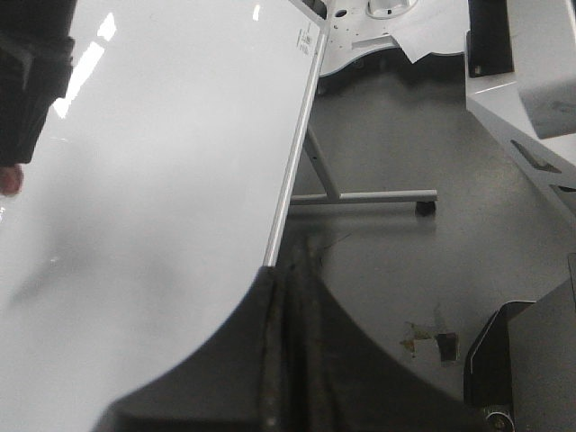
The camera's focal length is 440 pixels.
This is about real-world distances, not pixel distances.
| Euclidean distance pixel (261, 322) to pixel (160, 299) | 0.384 metres |
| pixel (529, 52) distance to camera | 0.256 metres |
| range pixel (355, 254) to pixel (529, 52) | 1.111 metres |
